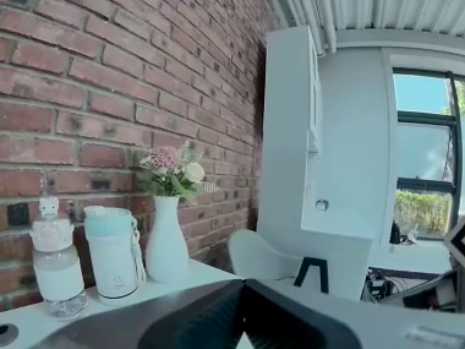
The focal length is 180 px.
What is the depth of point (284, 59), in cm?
90.3
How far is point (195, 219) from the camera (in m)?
0.653
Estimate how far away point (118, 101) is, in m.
0.365
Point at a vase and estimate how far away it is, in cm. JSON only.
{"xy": [167, 250], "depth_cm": 38.4}
